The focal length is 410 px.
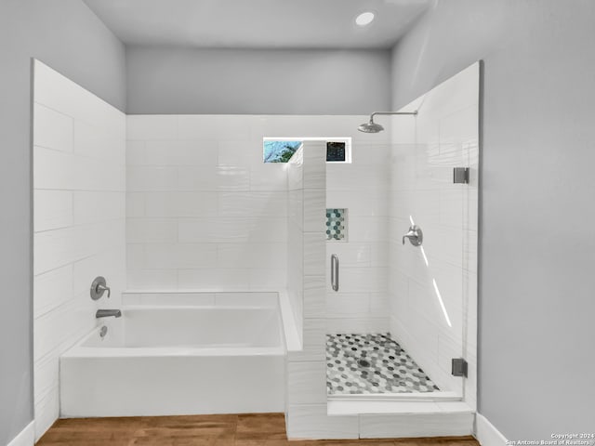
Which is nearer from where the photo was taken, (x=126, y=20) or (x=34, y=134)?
(x=34, y=134)

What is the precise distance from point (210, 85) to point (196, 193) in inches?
36.8

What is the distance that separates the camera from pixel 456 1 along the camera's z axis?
236 cm

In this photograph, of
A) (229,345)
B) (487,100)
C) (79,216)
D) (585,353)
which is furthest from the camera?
(229,345)

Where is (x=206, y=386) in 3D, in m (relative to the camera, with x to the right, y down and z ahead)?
(-0.52, 0.94, 2.37)

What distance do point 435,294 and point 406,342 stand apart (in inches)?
17.6

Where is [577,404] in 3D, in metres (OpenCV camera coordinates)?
(0.99, 0.64, 1.46)

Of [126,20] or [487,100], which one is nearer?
[487,100]

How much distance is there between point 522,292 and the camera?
1.76 metres

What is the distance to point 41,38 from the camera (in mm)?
2150

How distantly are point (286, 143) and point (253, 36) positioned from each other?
2.91 feet

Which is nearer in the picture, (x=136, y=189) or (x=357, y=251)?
(x=357, y=251)

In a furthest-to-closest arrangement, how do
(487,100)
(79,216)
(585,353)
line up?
(79,216), (487,100), (585,353)

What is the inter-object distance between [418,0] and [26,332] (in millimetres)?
2976

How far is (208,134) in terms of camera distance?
139 inches

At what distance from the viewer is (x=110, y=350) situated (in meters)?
2.41

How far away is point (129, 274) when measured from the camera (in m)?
3.53

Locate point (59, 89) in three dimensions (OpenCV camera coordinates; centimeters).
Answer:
(-134, -75, 232)

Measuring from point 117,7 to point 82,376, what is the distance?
236 cm

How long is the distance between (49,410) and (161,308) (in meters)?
1.18

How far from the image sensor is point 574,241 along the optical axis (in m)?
1.47

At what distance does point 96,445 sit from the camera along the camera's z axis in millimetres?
2074

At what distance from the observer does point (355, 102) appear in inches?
142
